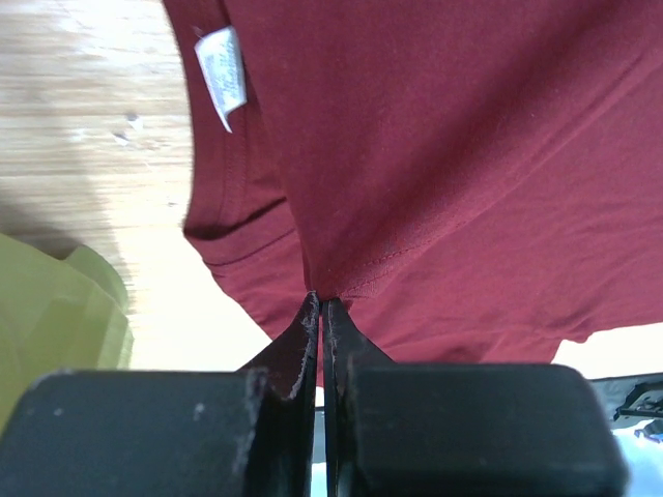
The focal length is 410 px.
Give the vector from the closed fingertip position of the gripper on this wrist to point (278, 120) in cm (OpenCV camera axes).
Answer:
(-2.1, -7.6, 3.2)

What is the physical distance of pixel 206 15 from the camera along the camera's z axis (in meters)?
0.154

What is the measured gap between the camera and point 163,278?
0.789 ft

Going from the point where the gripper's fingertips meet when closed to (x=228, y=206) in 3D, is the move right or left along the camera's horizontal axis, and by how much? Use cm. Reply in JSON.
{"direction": "left", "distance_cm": 5.1}

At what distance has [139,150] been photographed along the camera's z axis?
0.614 feet

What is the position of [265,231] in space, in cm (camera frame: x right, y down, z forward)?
(-3.6, -1.1, 22.2)

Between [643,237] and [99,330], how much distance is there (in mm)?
332

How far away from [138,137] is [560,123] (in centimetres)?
19.9

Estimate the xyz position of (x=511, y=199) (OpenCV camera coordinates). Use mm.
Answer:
(103, -30, 233)

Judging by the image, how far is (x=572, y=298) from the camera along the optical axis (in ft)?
0.989

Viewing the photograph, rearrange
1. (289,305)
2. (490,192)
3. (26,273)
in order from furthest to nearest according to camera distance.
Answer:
(289,305) > (490,192) > (26,273)

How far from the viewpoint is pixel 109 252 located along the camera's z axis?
0.733ft

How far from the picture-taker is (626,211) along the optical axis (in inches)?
9.92

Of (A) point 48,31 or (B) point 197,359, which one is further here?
(B) point 197,359

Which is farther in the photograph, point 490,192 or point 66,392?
point 490,192

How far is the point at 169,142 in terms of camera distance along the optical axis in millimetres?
187

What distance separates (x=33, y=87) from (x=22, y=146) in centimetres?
3.0

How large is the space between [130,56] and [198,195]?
0.224 ft

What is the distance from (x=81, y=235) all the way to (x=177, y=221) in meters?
0.052

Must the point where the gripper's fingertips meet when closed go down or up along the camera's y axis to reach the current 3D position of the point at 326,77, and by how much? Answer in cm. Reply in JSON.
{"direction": "up", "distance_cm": 9.2}

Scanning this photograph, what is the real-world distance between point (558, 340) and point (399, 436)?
0.360 meters

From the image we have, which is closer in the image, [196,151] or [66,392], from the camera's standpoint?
[66,392]

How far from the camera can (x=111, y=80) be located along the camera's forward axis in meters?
0.166

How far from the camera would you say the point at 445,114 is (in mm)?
189

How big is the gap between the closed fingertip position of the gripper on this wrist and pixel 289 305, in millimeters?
121

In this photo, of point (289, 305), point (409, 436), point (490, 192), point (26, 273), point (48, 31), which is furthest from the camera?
point (289, 305)

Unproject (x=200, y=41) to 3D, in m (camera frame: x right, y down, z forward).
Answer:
(-0.052, -0.083, 0.159)
